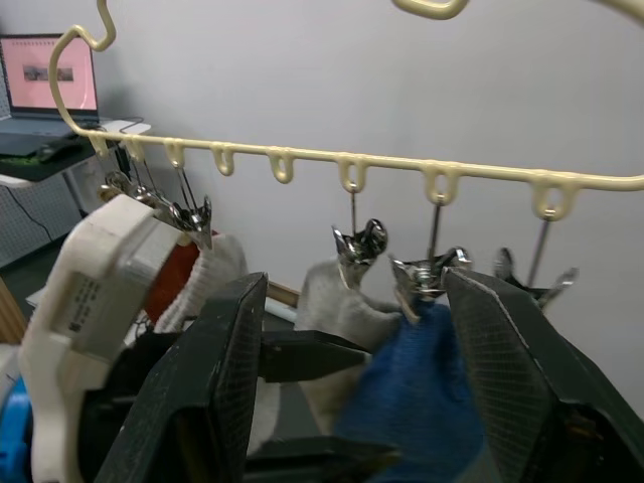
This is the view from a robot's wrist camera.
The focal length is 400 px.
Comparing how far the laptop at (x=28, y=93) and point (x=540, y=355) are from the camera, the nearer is point (x=540, y=355).
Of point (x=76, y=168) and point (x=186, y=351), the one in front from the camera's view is point (x=186, y=351).
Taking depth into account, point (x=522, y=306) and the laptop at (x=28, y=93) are 131.8 cm apart.
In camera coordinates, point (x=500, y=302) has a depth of 7.8 cm.
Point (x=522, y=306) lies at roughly 7.6 cm from the camera.
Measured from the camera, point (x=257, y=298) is 9.4 cm away.
